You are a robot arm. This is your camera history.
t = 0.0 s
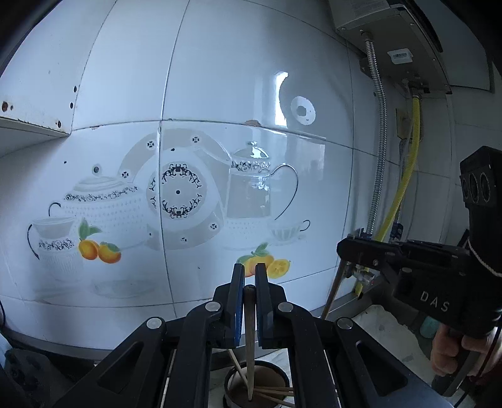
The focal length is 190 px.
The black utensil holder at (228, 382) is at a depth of 0.23 m.
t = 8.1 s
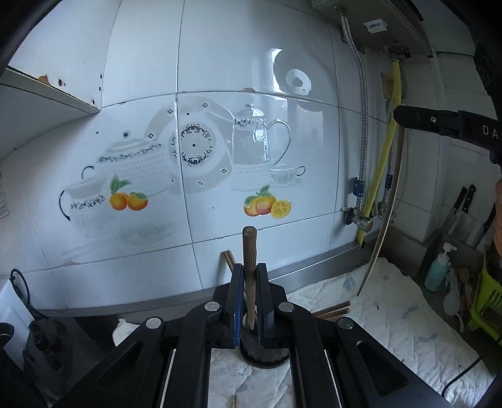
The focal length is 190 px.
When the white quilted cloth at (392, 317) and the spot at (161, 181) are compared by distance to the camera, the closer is the spot at (161, 181).
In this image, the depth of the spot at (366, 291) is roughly 0.45 m.
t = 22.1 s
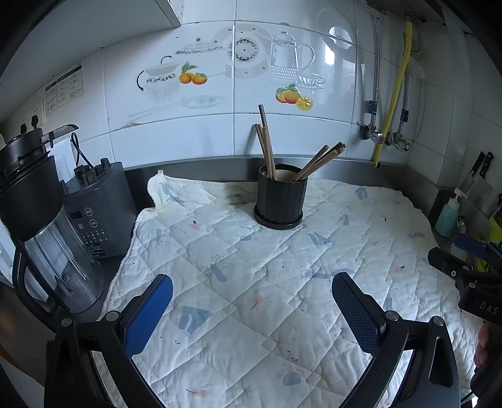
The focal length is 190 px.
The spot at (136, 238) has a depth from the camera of 0.37 m.
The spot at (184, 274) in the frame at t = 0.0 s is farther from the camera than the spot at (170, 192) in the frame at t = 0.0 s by 0.03 m.
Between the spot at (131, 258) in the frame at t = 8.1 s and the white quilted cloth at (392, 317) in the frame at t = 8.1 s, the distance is 0.61 m.
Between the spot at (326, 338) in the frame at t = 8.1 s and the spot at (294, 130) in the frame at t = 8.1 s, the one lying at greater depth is the spot at (294, 130) in the frame at t = 8.1 s.
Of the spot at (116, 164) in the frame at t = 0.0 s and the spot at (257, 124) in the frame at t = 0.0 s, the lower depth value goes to the spot at (116, 164) in the frame at t = 0.0 s.
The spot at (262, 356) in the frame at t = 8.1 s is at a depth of 0.29 m.
